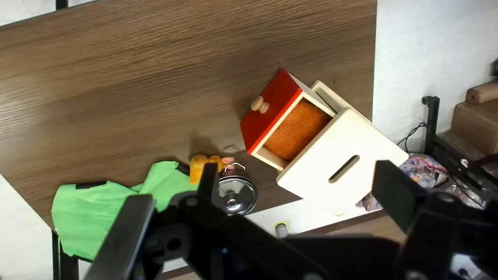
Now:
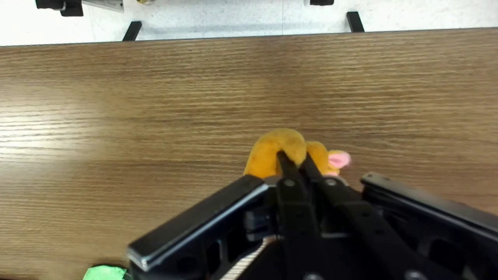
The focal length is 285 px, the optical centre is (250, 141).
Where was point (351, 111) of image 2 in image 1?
[264, 9]
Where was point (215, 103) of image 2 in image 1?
[181, 25]
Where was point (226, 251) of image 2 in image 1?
on the gripper
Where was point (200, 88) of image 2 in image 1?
[169, 17]
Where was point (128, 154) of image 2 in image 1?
[134, 75]
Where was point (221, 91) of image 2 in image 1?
[182, 16]
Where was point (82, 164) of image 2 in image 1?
[105, 90]
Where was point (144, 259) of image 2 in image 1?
moved
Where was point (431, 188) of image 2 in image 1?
[320, 46]
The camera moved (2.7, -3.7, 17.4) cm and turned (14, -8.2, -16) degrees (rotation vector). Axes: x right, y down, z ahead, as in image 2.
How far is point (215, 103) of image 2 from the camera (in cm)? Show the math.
Same point in image 1: (181, 25)
Lens distortion: small
Corrected for the turn = (181, 25) rotated by (-14, 8.2, 16) degrees = (248, 93)
Parallax in x = 248 - 215 = 33 px
Pixels from centre = 248 - 250 = -2 px
Depth = (focal length × move right - pixels from centre × move ahead) / parallax = (285 × 2.7 - (-2) × 17.4) / 33 = (769.5 - (-34.8)) / 33 = 804.3 / 33 = 24.4 cm
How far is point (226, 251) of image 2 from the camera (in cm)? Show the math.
Same point in image 1: it moves with the camera, so can't triangulate
Estimated depth ≈ 9.7 cm
